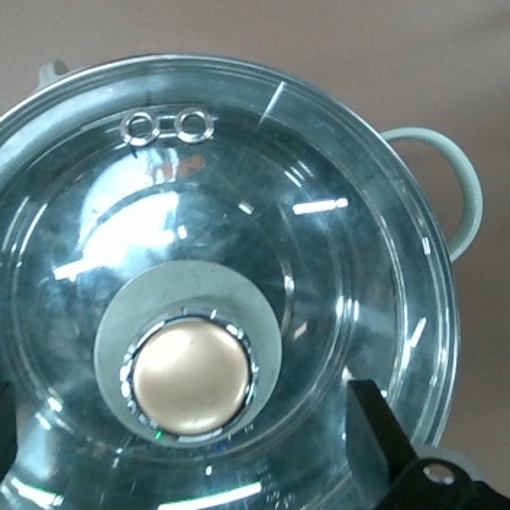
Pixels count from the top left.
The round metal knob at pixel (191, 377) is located 1.5 cm from the end effector's fingertips.
